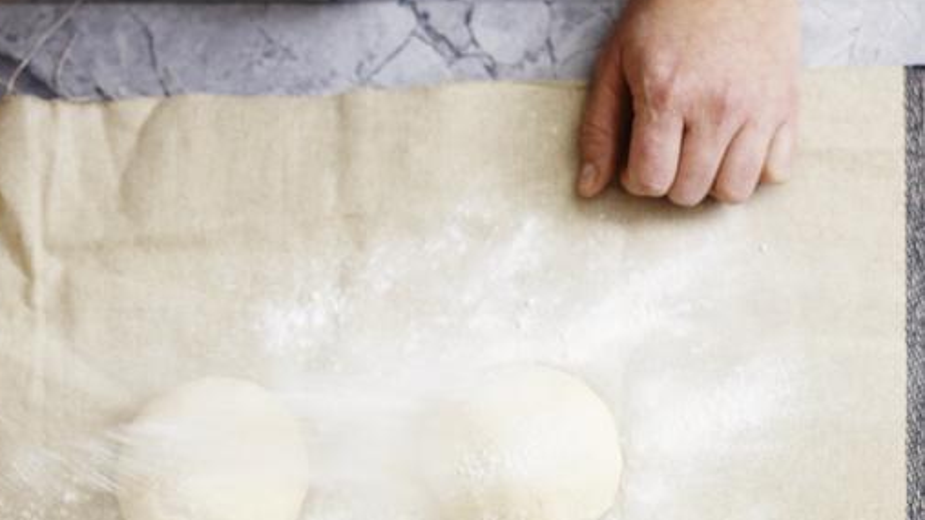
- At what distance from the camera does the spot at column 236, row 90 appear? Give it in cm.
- 113.2 cm from the camera.
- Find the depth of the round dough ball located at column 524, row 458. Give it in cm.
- Close to 107.4 cm.
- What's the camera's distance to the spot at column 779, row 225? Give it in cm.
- About 110.0 cm.
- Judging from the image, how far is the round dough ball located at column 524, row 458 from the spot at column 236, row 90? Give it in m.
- My estimate is 0.262 m.
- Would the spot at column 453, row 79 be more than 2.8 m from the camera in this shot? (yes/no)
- no
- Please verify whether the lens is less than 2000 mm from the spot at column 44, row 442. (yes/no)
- yes
